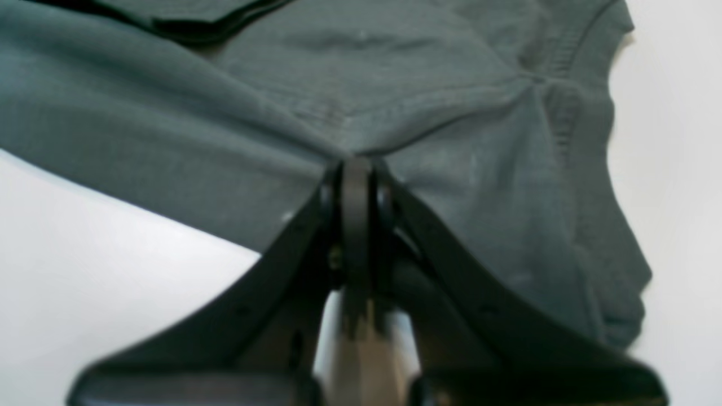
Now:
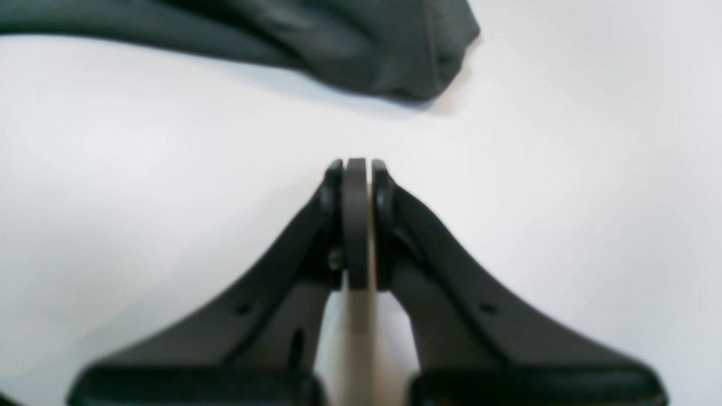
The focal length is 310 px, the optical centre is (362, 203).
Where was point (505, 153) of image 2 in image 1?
out of view
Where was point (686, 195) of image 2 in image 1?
out of view
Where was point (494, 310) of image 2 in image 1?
on the gripper
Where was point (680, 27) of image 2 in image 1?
out of view
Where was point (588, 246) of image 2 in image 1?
out of view
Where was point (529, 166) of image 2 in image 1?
out of view
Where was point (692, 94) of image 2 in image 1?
out of view
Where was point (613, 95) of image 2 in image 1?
out of view
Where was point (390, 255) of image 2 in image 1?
on the gripper
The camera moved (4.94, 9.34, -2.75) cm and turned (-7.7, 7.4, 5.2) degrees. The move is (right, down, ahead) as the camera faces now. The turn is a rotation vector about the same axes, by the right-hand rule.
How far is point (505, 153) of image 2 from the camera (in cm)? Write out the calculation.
Same point in image 1: out of view, so can't triangulate
Estimated depth ~ 14.8 cm
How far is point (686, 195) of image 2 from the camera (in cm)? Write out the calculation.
Same point in image 1: out of view, so can't triangulate
Estimated depth ~ 16.3 cm
